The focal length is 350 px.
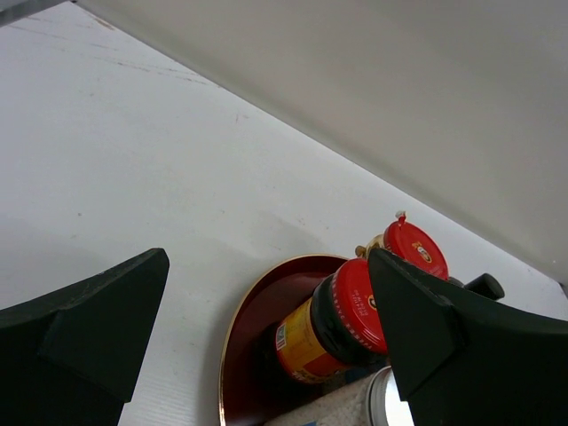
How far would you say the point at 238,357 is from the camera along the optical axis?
298 mm

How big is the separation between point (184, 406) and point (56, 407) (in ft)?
0.679

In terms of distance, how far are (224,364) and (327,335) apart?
0.362 ft

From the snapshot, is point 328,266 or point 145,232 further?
point 328,266

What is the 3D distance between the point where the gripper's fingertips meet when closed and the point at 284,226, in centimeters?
28.5

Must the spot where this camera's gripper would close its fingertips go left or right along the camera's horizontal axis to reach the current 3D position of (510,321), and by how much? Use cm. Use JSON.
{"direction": "right", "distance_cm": 5.1}

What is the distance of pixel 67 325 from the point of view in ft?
0.268

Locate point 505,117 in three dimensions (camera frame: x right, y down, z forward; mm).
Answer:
(379, -167, 568)

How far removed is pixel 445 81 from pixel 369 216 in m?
0.247

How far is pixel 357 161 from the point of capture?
672 mm

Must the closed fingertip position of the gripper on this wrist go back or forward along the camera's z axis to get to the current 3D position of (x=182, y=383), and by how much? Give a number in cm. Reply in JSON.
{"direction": "forward", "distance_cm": 11.9}

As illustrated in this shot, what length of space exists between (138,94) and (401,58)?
0.393 m

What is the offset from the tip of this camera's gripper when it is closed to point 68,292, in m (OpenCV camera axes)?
(-0.053, 0.004, -0.055)

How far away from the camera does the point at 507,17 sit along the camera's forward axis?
47.5 centimetres

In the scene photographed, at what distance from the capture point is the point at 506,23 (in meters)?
0.480

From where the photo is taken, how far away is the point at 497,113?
22.27 inches

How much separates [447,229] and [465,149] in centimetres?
15.2

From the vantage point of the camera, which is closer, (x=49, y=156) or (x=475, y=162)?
(x=49, y=156)

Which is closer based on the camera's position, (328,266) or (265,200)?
(328,266)

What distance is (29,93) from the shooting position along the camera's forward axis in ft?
1.193

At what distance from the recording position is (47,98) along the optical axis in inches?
14.60

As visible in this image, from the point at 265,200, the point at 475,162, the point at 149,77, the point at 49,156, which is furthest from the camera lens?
the point at 475,162

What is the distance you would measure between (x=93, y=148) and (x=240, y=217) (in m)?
0.173

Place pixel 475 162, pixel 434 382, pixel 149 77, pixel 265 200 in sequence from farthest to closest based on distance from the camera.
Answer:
pixel 475 162
pixel 149 77
pixel 265 200
pixel 434 382

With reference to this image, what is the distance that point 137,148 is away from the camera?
0.392 m

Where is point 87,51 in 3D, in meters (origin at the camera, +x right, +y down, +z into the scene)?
(-0.250, -0.219, 0.451)

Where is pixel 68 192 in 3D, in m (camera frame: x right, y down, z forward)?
(-0.193, -0.024, 0.317)
